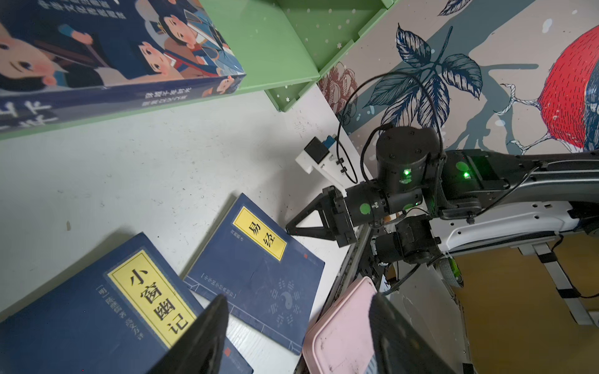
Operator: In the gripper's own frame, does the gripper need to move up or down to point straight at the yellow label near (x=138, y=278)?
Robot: down
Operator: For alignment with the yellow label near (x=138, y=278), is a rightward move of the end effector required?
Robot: no
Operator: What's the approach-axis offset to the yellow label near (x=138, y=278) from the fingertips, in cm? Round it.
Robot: approx. 8cm
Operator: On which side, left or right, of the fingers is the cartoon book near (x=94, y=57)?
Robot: left
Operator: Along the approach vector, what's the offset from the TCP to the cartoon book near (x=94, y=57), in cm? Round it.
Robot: approx. 7cm
